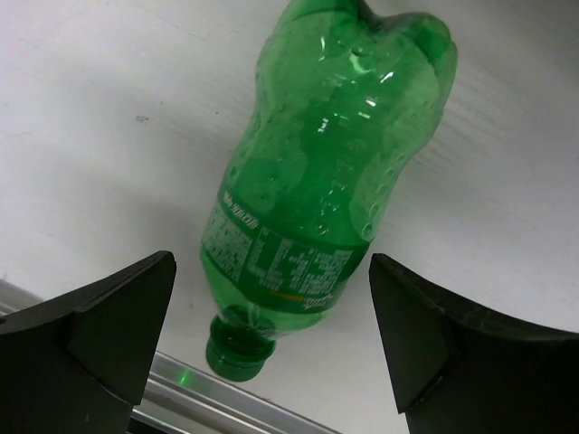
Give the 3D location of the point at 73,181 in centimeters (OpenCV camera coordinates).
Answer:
(-10.4, -2.0, 17.6)

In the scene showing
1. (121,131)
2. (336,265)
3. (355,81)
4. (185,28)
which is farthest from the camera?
(121,131)

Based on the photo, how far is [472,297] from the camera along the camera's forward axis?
18.4 cm

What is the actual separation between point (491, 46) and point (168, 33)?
0.13 metres

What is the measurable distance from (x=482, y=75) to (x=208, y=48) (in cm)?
11.0

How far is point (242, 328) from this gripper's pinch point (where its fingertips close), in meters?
0.03

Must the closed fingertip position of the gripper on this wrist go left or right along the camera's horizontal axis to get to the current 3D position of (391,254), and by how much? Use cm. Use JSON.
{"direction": "right", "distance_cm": 6.0}

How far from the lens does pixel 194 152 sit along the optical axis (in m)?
0.16

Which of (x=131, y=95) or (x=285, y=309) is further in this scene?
(x=131, y=95)

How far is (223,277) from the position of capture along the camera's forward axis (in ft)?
0.42

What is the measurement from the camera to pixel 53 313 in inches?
3.26

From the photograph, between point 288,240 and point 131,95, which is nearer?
point 288,240

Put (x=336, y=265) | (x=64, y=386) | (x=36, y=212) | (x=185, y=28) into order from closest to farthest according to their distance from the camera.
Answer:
(x=64, y=386) → (x=336, y=265) → (x=185, y=28) → (x=36, y=212)

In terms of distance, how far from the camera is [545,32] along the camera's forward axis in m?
0.13

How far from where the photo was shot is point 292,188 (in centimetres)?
10.7

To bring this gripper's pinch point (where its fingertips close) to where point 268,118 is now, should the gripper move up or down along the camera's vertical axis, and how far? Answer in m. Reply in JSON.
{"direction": "up", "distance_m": 0.048}

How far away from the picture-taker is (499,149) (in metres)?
0.15

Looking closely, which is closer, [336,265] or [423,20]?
[423,20]

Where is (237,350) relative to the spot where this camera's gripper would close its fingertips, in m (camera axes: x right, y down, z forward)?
(-0.015, 0.041, 0.008)

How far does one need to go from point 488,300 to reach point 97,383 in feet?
0.59

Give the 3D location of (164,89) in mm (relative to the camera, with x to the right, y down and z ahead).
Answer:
(-51, -57, 152)

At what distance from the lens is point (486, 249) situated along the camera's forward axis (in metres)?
0.17

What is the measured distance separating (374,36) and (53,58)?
13.7cm

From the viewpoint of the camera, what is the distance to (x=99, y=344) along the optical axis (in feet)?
0.30

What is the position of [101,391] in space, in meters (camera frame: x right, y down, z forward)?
(-0.047, 0.045, 0.092)

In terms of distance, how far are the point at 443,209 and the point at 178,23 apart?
140 mm

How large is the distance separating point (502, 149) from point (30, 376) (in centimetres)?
17.5
